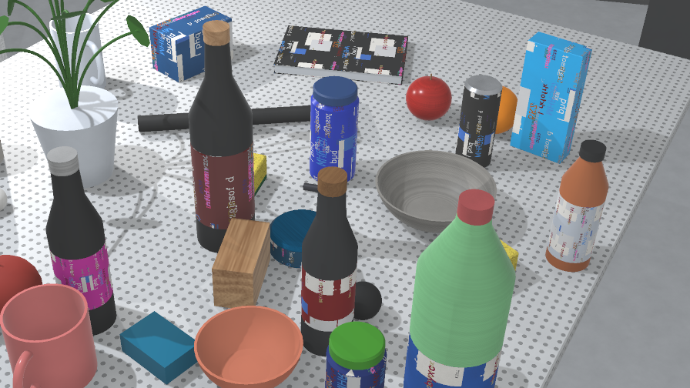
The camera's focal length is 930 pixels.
Work out how far the block near (159, 347) is from the camera's viewpoint. (in centimetres)

~102 cm

Which has more distance from the camera: the book near (342, 55) or the point at (261, 204)?

the book near (342, 55)

does the bottle near (578, 209) sit further than 200 cm away from the lens
Write 1 for yes and 0 for no.

0

